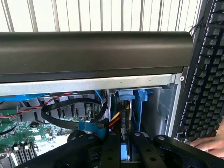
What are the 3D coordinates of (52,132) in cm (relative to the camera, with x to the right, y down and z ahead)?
(-13.4, 10.7, 31.0)

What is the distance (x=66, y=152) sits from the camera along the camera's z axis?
0.082 metres

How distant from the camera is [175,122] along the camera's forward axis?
157mm

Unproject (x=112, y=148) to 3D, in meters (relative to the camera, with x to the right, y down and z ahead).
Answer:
(0.000, 0.040, 0.087)

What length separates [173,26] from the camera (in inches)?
11.38

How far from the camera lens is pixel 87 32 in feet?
0.380

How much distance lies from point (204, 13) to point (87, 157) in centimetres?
34.3

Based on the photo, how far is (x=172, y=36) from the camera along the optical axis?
124 mm

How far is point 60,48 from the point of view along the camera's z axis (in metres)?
0.108

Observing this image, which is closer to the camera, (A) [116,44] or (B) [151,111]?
(A) [116,44]

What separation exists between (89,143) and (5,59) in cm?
8.9

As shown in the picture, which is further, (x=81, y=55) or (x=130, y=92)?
(x=130, y=92)

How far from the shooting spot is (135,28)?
279 mm

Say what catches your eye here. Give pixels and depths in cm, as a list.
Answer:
- disk [140,103]: 18.6 cm

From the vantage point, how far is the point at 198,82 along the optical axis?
305mm

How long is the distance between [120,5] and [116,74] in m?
0.198

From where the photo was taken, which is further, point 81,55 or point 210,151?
point 210,151

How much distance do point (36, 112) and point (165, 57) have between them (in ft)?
0.629
